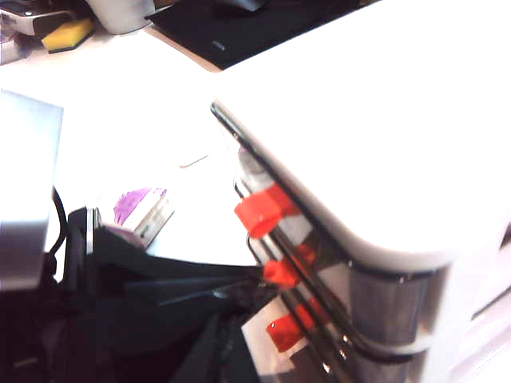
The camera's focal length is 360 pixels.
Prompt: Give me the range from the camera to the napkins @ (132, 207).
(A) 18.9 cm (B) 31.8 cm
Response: (B) 31.8 cm

